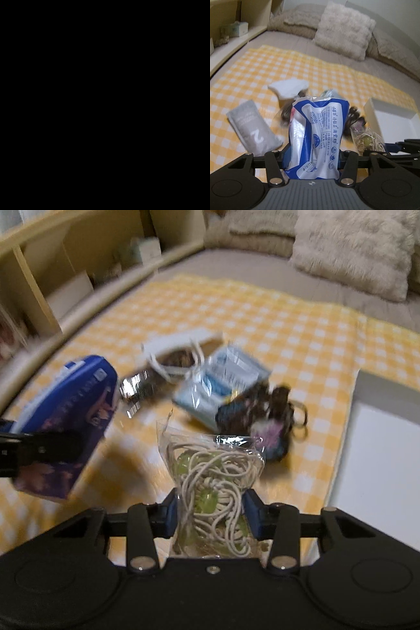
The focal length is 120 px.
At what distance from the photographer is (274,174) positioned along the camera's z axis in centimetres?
6.3

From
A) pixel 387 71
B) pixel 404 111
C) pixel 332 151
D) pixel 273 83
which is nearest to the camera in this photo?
pixel 332 151

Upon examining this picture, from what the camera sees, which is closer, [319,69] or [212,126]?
[212,126]

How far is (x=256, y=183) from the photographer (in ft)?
0.16

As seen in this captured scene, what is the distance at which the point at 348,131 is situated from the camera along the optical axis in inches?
11.40

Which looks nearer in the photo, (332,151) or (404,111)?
(332,151)

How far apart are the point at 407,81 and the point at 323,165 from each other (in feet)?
3.59

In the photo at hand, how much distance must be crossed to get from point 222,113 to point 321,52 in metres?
0.58

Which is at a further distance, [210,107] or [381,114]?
[381,114]

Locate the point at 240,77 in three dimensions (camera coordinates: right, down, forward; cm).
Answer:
(-23.5, -9.4, 32.7)

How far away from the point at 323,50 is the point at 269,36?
34.8cm

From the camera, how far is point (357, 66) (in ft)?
2.13

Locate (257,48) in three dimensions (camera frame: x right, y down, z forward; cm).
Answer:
(-26.6, -27.7, 48.2)

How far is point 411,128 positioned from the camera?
1.352 feet

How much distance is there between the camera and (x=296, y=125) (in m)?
0.14

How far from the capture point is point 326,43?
67.9cm

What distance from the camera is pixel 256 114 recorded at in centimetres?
24.3

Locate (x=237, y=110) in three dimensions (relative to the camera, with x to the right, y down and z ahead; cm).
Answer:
(-17.4, 0.9, 23.1)

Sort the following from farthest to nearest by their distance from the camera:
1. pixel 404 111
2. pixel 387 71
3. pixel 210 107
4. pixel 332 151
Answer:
pixel 387 71 → pixel 404 111 → pixel 210 107 → pixel 332 151

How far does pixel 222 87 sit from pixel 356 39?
0.73 m

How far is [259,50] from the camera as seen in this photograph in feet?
1.54

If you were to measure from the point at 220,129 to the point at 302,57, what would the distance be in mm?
446

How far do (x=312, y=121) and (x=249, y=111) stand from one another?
0.18 metres
